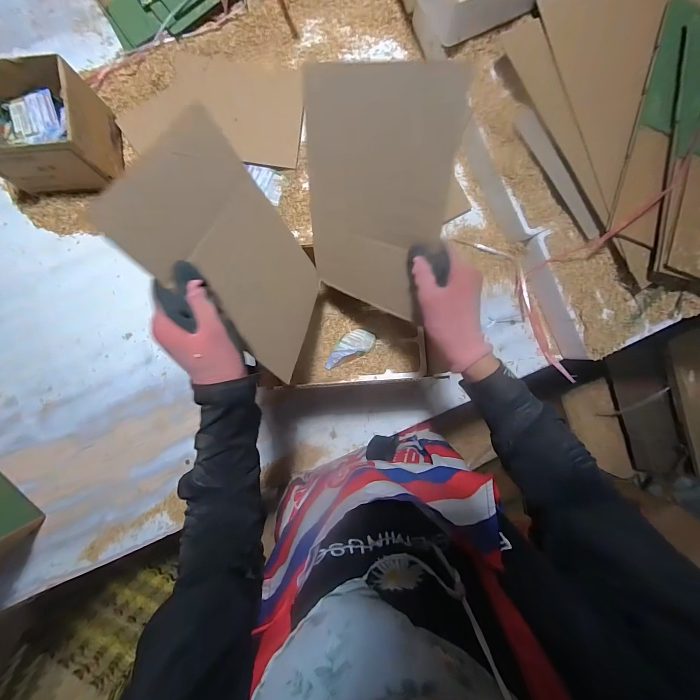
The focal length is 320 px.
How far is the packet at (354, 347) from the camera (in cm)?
52.4
